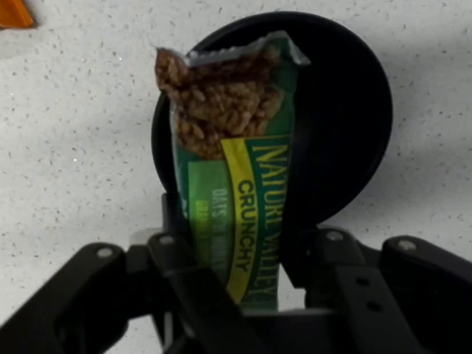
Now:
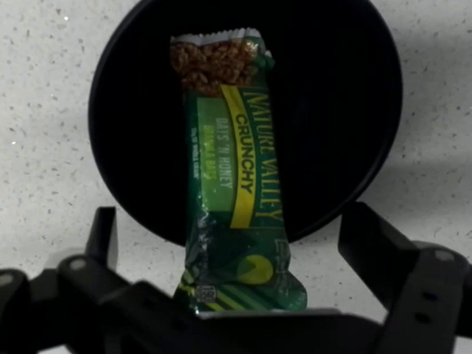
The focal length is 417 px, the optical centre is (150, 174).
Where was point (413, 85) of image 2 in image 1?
[402, 97]
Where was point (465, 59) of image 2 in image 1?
[442, 73]
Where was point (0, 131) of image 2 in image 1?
[64, 150]
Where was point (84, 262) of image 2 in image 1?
[175, 239]
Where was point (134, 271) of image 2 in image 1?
hidden
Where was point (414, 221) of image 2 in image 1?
[412, 208]
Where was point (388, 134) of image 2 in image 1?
[384, 137]
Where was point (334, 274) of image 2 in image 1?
hidden
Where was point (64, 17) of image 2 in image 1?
[119, 58]
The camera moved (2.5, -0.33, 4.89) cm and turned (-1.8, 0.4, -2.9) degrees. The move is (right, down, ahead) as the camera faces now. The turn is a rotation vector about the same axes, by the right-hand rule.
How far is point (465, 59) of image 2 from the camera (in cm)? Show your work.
In image 1: (442, 73)
Lens distortion: small
Without the rotation = (442, 73) rotated by (1.8, -0.4, 2.9) degrees = (445, 74)
Shift in x = 445 - 465 = -20 px
Pixels from centre = 445 - 150 = 295 px
Depth = (focal length · move right - pixels from centre · move ahead) / shift = (417 · 2.5 - 295 · 4.89) / (-20) = (1042.5 - 1442.55) / (-20) = -400.05 / (-20) = 20.0 cm
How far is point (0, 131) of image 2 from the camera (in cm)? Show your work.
In image 1: (64, 150)
Lens distortion: small
Without the rotation = (64, 150) rotated by (1.8, -0.4, 2.9) degrees = (62, 132)
Shift in x = 62 - 0 = 62 px
Pixels from centre = 62 - 150 = -88 px
Depth = (focal length · move right - pixels from centre · move ahead) / shift = (417 · 2.5 - (-88) · 4.89) / 62 = (1042.5 - (-430.32)) / 62 = 1472.82 / 62 = 23.8 cm
